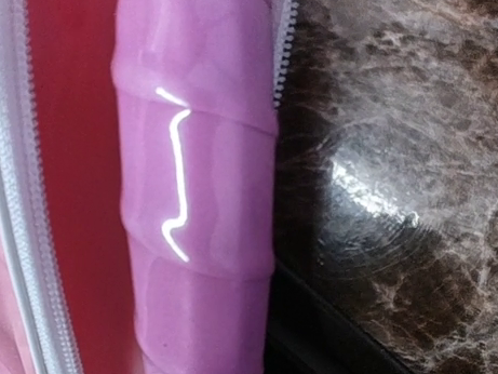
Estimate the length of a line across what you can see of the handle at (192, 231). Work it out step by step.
Actual size ≈ 2.4 cm
Edges: (127, 234), (271, 228)
Apparent size = sqrt((271 - 127)^2 + (234 - 228)^2) = 144 px
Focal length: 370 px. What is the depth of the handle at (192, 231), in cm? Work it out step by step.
Distance = focal length * actual size / apparent size = 370 * 2.4 / 144 = 6.2 cm
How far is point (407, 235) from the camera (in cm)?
6.3
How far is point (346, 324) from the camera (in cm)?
7.6
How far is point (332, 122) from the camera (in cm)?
6.5
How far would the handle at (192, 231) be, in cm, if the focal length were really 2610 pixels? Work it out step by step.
Distance = focal length * actual size / apparent size = 2610 * 2.4 / 144 = 43.5 cm
